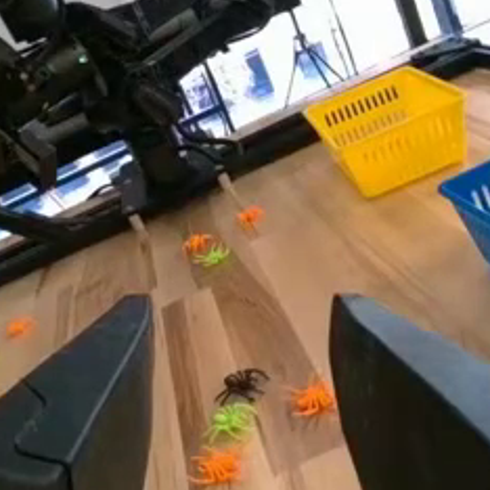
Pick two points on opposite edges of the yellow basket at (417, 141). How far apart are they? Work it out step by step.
True size ~ 10.7 cm
Opposite edges: (334, 156), (461, 101)
Size in the image = sqrt((461 - 334)**2 + (156 - 101)**2) = 138 px
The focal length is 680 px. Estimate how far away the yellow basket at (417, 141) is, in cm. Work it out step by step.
Distance from the camera = focal length * true size / size in the image = 680 * 10.7 / 138 = 52.7 cm
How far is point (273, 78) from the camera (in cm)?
302.1
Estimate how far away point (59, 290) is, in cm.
69.0
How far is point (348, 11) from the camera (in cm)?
310.0
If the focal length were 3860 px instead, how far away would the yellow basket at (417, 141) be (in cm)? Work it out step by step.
Distance from the camera = focal length * true size / size in the image = 3860 * 10.7 / 138 = 299.3 cm
